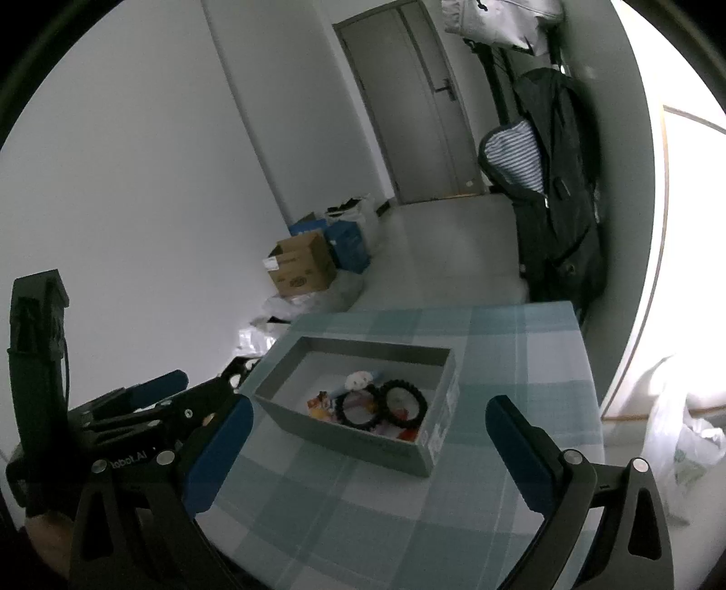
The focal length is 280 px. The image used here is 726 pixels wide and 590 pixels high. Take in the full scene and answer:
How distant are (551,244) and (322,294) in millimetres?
945

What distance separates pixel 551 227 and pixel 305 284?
101.2 centimetres

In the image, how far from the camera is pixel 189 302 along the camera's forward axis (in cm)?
92.1

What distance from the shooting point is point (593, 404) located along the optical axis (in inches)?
7.17

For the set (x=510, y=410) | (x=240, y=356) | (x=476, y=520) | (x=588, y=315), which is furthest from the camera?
(x=240, y=356)

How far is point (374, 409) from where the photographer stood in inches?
10.22

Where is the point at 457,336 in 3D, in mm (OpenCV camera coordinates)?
(104, 26, 326)

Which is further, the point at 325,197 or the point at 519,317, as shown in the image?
the point at 325,197

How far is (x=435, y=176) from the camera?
86.11 inches

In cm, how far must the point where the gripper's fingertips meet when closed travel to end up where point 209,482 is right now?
8.4

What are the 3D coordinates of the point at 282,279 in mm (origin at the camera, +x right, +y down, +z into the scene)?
(-394, -160, 1206)

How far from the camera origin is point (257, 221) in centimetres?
119.6

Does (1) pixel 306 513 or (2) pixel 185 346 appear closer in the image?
(1) pixel 306 513

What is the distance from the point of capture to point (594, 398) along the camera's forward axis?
0.611ft

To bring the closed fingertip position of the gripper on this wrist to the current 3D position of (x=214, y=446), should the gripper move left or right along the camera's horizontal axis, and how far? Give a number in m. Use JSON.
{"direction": "left", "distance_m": 0.049}

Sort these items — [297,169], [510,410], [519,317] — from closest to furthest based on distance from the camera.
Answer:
1. [510,410]
2. [519,317]
3. [297,169]

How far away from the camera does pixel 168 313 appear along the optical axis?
0.84m

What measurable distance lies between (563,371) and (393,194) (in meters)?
2.51

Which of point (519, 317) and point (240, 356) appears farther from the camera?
point (240, 356)

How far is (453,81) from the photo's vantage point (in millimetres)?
1554

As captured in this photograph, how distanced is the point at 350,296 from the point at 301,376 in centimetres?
96.7

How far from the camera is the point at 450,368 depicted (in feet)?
0.72

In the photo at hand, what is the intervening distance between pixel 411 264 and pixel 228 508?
1354 mm

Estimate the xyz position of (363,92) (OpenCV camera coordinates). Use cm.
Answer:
(-5.9, -192.9, 185.5)

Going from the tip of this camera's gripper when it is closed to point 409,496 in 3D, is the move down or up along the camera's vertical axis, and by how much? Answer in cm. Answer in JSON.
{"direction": "down", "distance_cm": 10.8}

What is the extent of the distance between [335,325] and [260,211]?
1046 mm

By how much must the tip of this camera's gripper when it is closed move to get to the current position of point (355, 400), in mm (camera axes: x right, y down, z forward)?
(-16, 50, 147)
